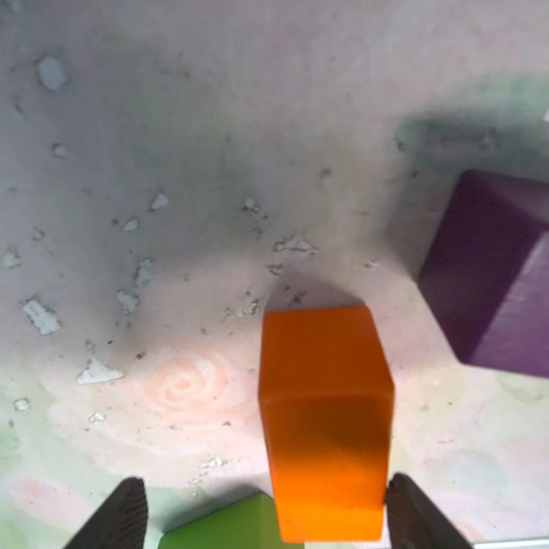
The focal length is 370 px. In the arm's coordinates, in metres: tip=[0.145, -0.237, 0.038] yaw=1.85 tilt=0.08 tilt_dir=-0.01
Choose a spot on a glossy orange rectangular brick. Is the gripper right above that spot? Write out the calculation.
Glossy orange rectangular brick: pixel (322, 433)
Going straight down, the gripper lands at: (268, 470)
Gap right in the image ≈ 0.012 m
Gap up in the image ≈ 0.019 m
Image right, in the arm's axes = (cos(yaw), sin(yaw)) = (cos(1.85), sin(1.85)) = (-0.276, 0.961)
Image up, in the arm's axes = (-sin(yaw), cos(yaw)) = (-0.961, -0.276)
Move = gap right × image right + gap up × image up = 0.012 × (-0.276, 0.961) + 0.019 × (-0.961, -0.276) = (-0.022, 0.006) m
New position = tip + move = (0.145, -0.237) + (-0.022, 0.006) = (0.123, -0.231) m
Distance to move = √((-0.022)² + 0.006²) = 0.023 m
Lined up (within 0.02 m)? 0.023 ≥ 0.02, so no
